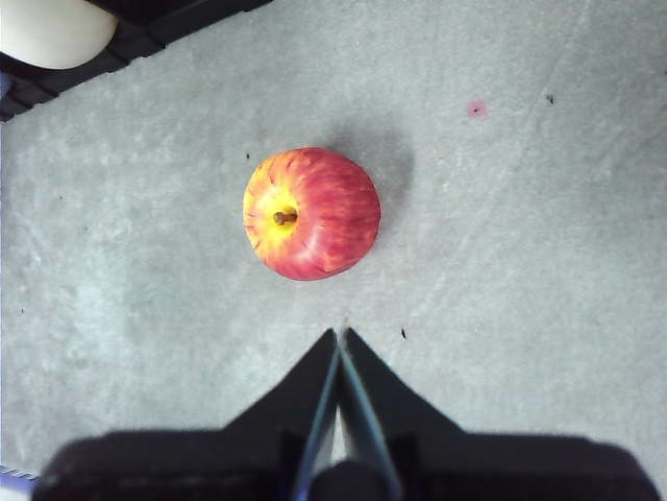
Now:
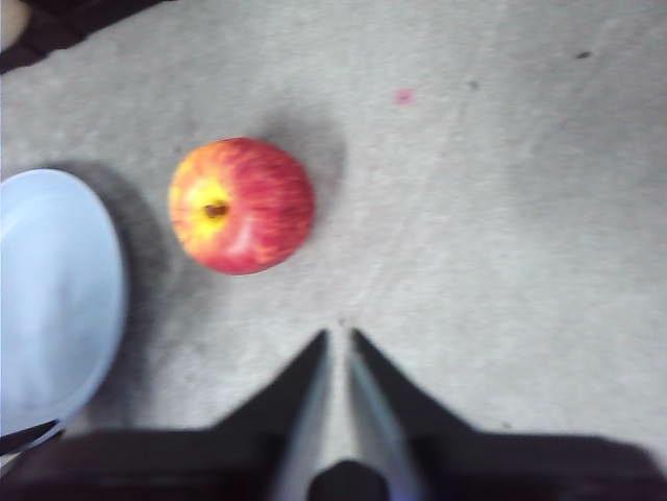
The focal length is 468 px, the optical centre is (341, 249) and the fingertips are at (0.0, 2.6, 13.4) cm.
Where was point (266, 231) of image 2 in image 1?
[333, 240]
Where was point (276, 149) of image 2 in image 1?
[345, 159]
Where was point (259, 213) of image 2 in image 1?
[327, 222]
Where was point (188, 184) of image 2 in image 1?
[260, 191]
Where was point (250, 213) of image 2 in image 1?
[319, 222]
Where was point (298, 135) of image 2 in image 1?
[366, 144]
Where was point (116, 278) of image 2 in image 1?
[186, 276]
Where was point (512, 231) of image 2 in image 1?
[586, 251]
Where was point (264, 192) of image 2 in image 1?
[332, 202]
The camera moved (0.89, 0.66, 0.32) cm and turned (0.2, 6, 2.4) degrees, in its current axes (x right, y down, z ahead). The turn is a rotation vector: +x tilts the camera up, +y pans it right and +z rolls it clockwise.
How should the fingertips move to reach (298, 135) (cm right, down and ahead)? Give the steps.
Same point in image 1: (366, 144)
Lens distortion: small
With the camera's turn undone = (366, 144) rotated by (-0.2, -6, -2.4) degrees = (313, 146)
Parallax in x = 313 − 298 = 15 px
Pixels from centre = 313 − 341 = -28 px
Depth = (focal length × move right − pixels from centre × move ahead) / parallax = (468 × 0.89 − (-28) × 0.32) / 15 = (416.52 − (-8.96)) / 15 = 425.48 / 15 = 28.4 cm
Right of the camera = (x − centre x) × depth / focal length = (298 − 341) × 28.4 / 468 = -2.6 cm
Down from the camera = (y − centre y) × depth / focal length = (135 − 249) × 28.4 / 468 = -6.9 cm
Offset = (right, down, depth) − fingertips = (-2.6, -6.9, 28.4) − (0.0, 2.6, 13.4) = (-2.6, -9.5, 15.0) cm
Between the fingers? no
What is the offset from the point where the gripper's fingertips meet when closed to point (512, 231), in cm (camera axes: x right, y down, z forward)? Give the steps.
Same point in image 1: (586, 251)
Lens distortion: small
With the camera's turn undone = (586, 251) rotated by (-0.2, -6, -2.4) degrees = (527, 244)
Parallax in x = 527 − 512 = 15 px
Pixels from centre = 527 − 341 = 186 px
Depth = (focal length × move right − pixels from centre × move ahead) / parallax = (468 × 0.89 − 186 × 0.32) / 15 = (416.52 − 59.52) / 15 = 357 / 15 = 23.8 cm
Right of the camera = (x − centre x) × depth / focal length = (512 − 341) × 23.8 / 468 = 8.7 cm
Down from the camera = (y − centre y) × depth / focal length = (231 − 249) × 23.8 / 468 = -0.9 cm
Offset = (right, down, depth) − fingertips = (8.7, -0.9, 23.8) − (0.0, 2.6, 13.4) = (8.7, -3.5, 10.4) cm
Between the fingers? no
